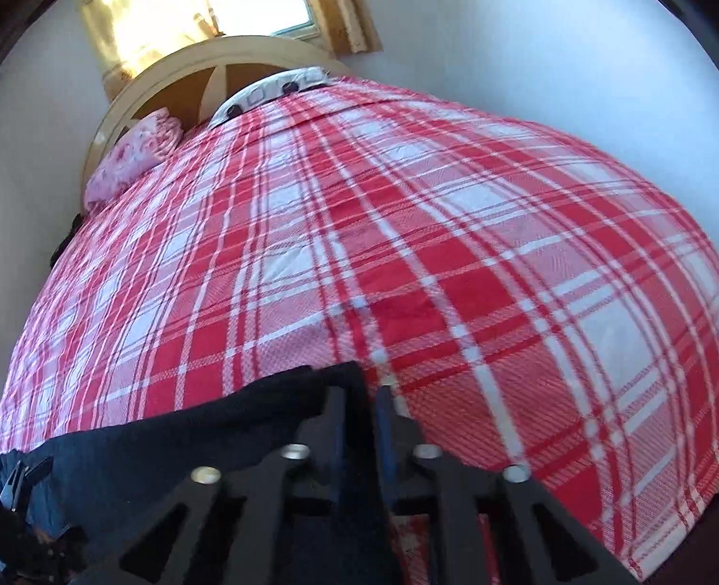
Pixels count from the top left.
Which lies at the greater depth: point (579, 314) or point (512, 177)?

point (512, 177)

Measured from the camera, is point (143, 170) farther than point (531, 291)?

yes

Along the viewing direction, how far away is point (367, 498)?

Estimated at 9.1 cm.

